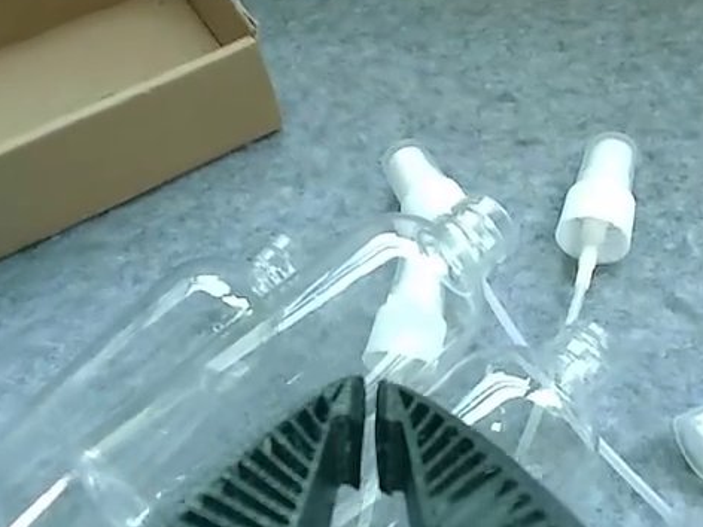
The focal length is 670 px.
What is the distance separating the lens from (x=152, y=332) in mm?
226

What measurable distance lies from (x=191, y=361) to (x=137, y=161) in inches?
3.40

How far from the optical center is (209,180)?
0.882ft

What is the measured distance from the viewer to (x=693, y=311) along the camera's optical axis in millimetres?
193

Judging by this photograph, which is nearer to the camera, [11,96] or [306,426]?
[306,426]

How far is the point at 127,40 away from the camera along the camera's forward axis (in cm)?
33.5

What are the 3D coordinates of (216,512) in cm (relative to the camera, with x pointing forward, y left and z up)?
(9.4, 1.8, -3.4)

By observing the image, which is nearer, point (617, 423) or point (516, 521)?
point (516, 521)

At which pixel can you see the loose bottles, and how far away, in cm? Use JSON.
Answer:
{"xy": [219, 371], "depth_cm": 21.0}

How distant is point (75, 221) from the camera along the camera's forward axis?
26.6 cm

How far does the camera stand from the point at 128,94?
0.239m

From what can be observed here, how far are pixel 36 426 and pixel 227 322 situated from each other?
0.208ft

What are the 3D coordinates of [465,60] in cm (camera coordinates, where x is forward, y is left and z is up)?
(28.6, -4.9, 8.7)

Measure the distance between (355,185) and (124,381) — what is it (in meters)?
0.104

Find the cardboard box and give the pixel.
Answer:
(72, 103)

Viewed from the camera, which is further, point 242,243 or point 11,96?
point 11,96

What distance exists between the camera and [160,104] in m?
0.246

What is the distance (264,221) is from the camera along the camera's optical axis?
25.0 cm

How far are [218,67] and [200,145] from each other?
33mm
